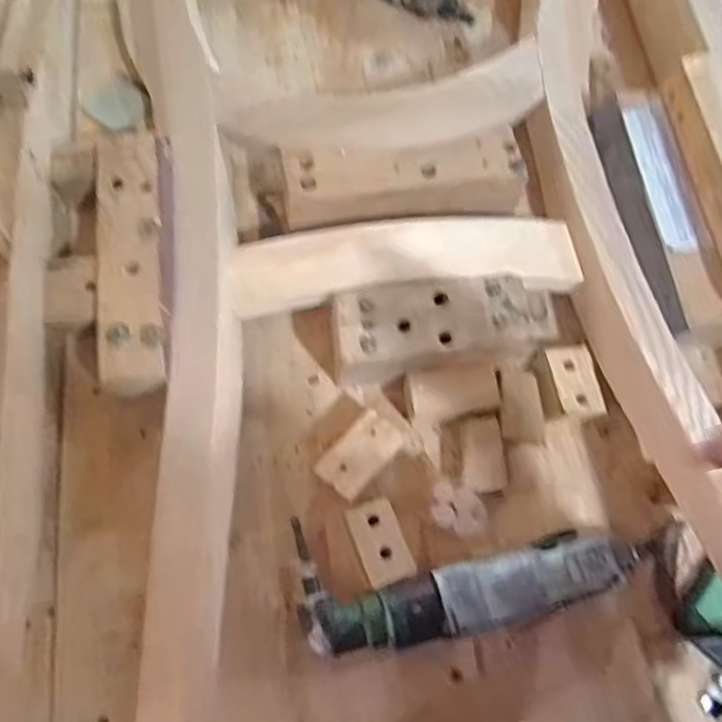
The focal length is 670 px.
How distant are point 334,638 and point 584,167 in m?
0.439

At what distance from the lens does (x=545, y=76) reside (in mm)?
622

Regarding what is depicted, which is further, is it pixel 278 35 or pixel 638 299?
pixel 278 35

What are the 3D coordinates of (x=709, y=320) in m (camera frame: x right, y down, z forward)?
(0.263, -0.032, 0.541)

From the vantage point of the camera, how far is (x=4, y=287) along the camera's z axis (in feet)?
1.455

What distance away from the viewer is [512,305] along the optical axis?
530 millimetres

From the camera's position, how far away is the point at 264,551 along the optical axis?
0.519m

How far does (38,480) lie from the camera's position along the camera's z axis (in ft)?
1.553

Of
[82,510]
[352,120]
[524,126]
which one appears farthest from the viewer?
[524,126]

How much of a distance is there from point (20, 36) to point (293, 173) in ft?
0.739

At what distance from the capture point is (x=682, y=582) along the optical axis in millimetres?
537

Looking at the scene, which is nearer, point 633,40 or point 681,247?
point 681,247

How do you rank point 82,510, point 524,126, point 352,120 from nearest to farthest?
point 82,510, point 352,120, point 524,126

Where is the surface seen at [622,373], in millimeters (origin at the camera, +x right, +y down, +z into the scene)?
(197, 8, 539)

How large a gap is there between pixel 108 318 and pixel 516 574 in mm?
348

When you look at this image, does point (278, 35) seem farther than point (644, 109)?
Yes

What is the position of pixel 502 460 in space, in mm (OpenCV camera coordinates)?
(109, 76, 545)

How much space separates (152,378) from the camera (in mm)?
493

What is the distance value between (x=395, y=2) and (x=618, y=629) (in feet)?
1.969

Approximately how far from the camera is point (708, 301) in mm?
544

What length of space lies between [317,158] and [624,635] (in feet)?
1.423

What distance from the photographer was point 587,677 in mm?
509

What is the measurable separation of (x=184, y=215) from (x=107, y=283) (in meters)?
0.091
